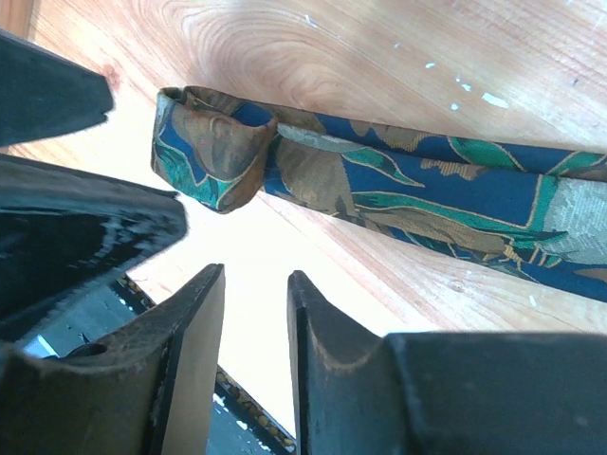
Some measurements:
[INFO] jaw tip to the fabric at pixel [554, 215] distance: 10.3 centimetres
